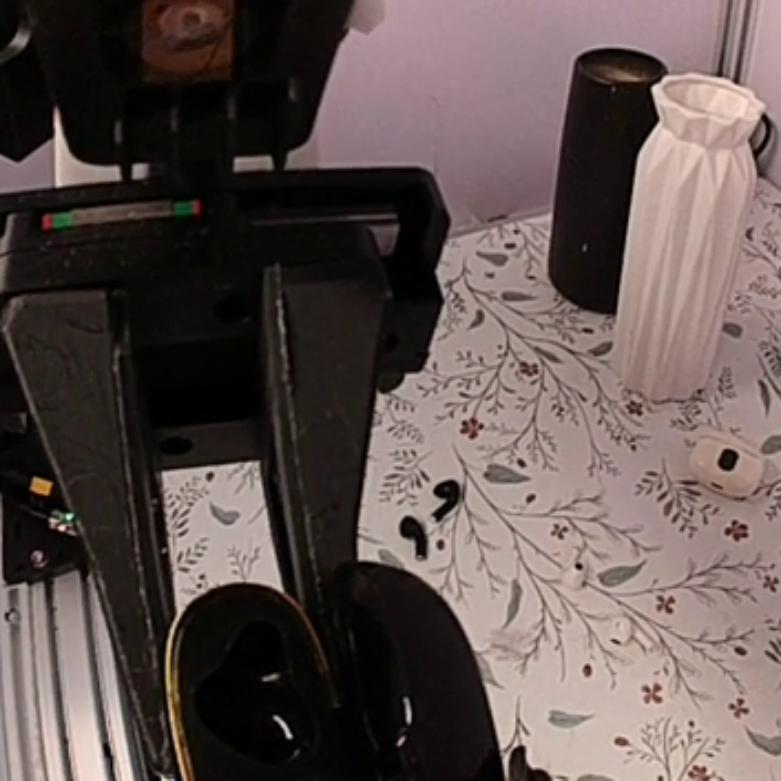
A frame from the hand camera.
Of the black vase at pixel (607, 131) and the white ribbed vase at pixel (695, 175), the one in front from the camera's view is the white ribbed vase.
